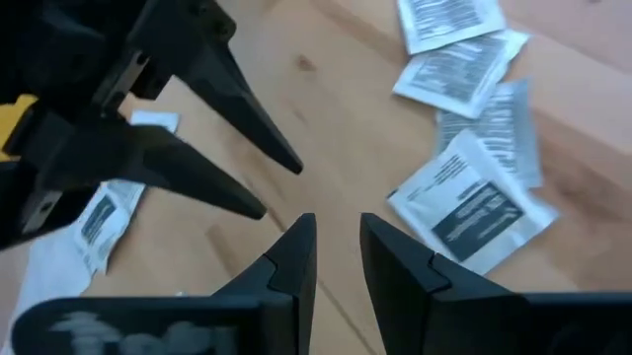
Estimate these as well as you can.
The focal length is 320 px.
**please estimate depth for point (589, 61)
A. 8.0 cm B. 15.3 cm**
B

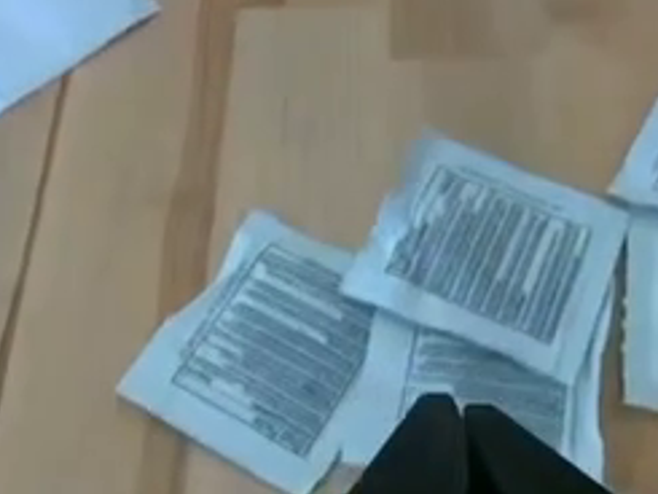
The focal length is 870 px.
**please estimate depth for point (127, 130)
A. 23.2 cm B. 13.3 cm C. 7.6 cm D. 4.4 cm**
A

